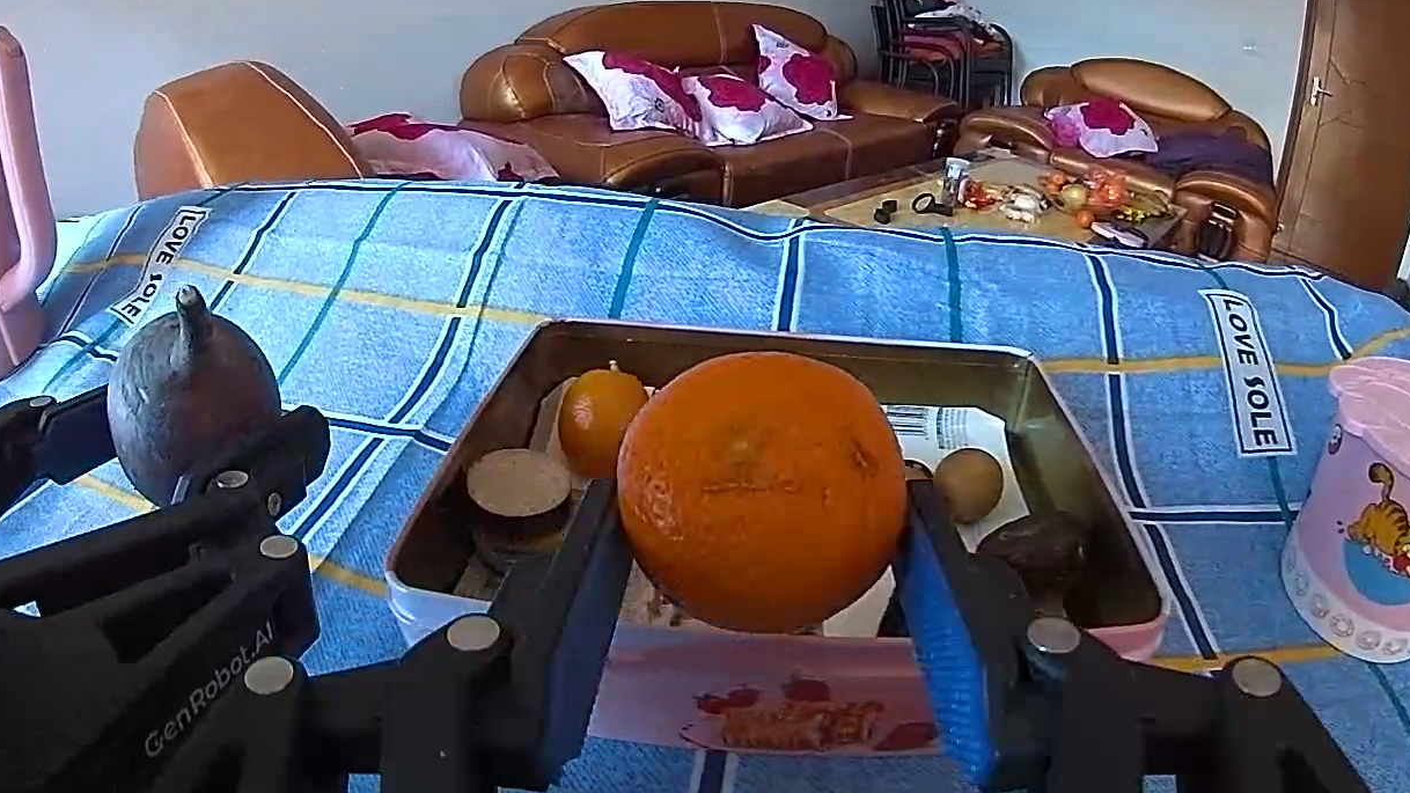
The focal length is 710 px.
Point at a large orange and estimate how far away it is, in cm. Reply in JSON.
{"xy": [763, 484], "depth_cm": 9.7}
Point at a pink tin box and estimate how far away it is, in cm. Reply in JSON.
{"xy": [705, 688], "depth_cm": 14.9}
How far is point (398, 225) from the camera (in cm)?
35.5
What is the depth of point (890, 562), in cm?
11.1
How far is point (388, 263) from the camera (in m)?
0.340
